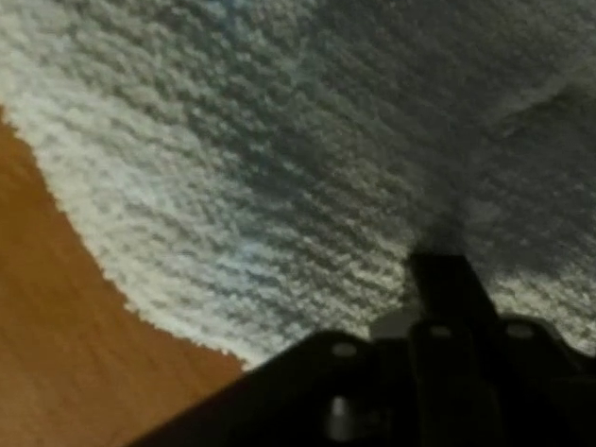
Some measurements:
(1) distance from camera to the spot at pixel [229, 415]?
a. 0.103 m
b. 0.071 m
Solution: a
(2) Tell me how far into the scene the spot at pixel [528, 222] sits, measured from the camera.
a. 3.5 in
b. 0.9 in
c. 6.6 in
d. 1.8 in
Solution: c
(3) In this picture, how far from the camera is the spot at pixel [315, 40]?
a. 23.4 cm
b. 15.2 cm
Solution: b
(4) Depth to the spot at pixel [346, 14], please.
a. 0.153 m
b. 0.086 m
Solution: a
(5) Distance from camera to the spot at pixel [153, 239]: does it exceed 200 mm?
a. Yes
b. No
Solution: b
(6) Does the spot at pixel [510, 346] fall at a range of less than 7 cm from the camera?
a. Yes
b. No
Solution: b
